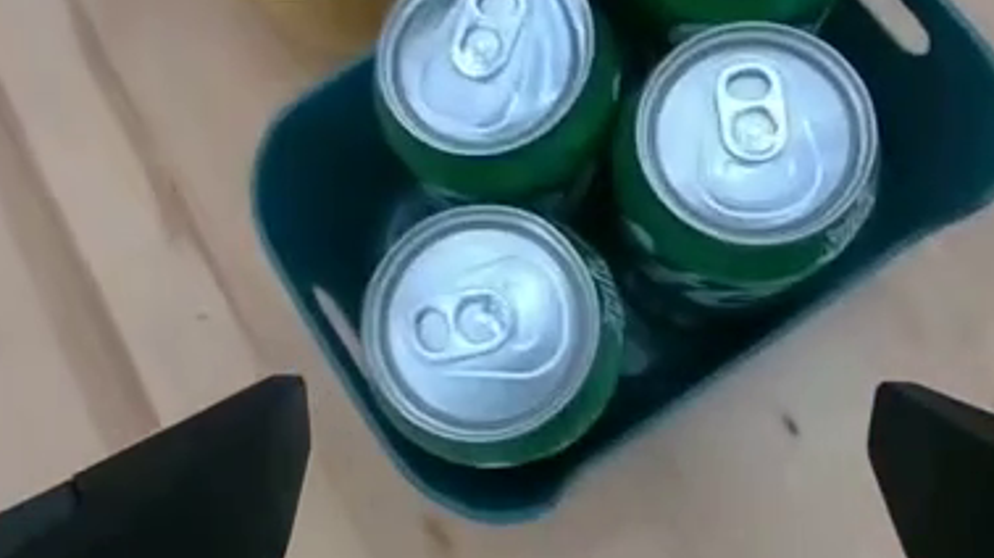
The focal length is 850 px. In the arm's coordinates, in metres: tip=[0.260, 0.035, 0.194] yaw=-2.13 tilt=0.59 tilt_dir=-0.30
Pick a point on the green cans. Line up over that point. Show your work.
Green cans: at (587, 404)
Spot straight below the gripper: (634, 422)
Error right in the picture ~ -0.007 m
Error up in the picture ~ 0.002 m
Picture right, in the arm's axes = (cos(yaw), sin(yaw)) = (cos(-2.13), sin(-2.13)) = (-0.531, -0.848)
Picture up, in the arm's axes = (-sin(yaw), cos(yaw)) = (0.848, -0.531)
Move = error right * picture right + error up * picture up = -0.007 * (-0.531, -0.848) + 0.002 * (0.848, -0.531) = (0.005, 0.005) m
Goal = tip + move = (0.260, 0.035) + (0.005, 0.005) = (0.265, 0.040) m
Distance to move = sqrt(0.005**2 + 0.005**2) = 0.007 m
Lined up before the move (within 0.02 m)? 0.007 < 0.02, so yes
